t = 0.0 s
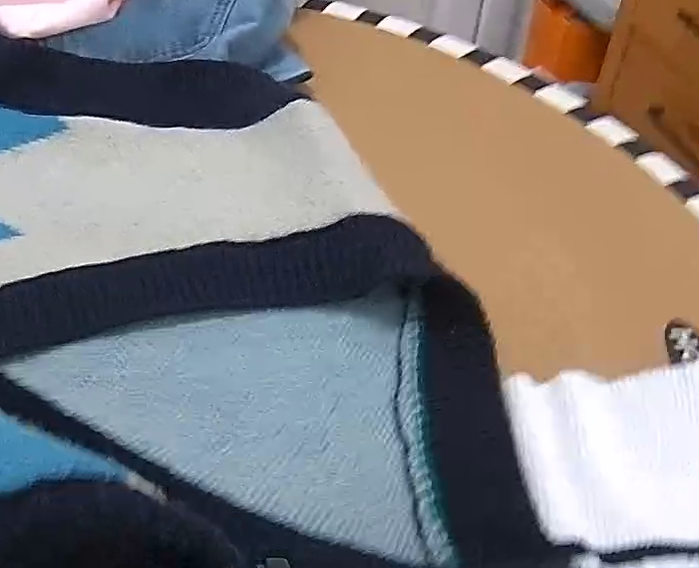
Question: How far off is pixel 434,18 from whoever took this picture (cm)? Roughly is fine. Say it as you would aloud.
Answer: One hundred thirty centimetres

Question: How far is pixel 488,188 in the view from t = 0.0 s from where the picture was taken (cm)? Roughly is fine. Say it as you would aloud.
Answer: Forty centimetres

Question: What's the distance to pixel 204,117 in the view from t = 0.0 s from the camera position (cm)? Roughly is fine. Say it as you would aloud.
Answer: Thirty-eight centimetres

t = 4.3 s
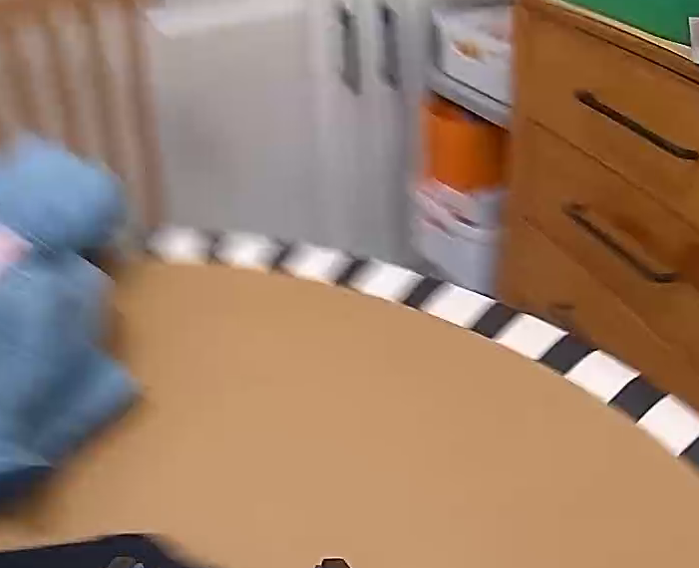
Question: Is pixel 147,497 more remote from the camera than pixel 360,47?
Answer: No

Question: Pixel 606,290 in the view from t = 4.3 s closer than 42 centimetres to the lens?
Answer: No

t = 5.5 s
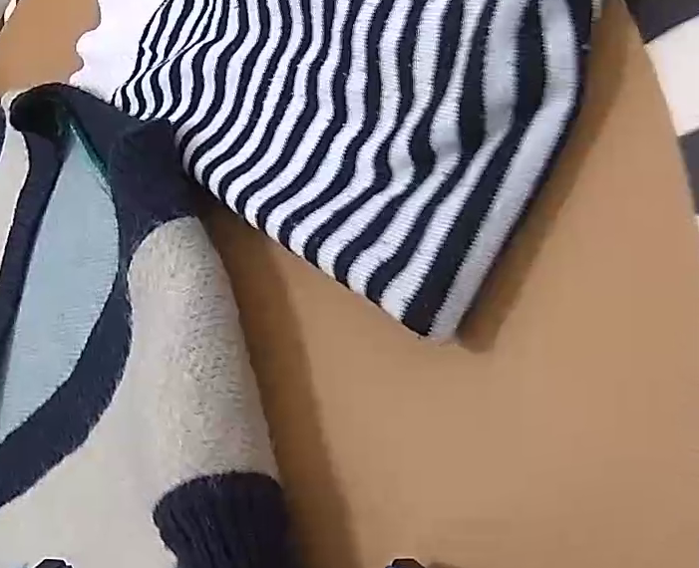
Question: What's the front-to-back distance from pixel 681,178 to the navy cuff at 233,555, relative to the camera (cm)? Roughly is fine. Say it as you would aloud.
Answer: Three centimetres

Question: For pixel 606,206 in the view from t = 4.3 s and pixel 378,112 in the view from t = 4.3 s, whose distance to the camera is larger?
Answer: Pixel 378,112 in the view from t = 4.3 s

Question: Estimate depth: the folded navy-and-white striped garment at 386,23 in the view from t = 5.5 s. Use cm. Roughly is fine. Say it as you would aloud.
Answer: Twenty centimetres

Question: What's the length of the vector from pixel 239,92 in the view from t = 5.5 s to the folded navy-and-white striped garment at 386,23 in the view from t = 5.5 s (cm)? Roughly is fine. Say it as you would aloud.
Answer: Seven centimetres

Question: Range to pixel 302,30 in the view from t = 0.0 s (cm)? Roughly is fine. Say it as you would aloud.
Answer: Fifty-two centimetres

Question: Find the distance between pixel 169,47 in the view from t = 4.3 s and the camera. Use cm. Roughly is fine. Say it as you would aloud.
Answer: One hundred six centimetres

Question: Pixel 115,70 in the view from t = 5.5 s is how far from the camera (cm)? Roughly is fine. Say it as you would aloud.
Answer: Thirty-four centimetres

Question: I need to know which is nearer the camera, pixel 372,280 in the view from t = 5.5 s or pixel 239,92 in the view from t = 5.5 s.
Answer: Pixel 372,280 in the view from t = 5.5 s

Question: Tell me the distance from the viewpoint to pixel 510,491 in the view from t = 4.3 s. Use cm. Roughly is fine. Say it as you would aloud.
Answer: Thirty centimetres

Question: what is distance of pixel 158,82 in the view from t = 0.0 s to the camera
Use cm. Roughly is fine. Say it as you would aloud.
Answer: Thirty-eight centimetres

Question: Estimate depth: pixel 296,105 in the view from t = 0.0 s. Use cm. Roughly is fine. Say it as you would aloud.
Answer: Thirty-eight centimetres

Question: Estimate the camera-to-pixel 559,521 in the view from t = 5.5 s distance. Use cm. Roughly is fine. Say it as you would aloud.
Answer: Fifteen centimetres

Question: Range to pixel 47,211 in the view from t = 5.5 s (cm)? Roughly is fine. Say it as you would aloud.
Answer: Thirty-eight centimetres

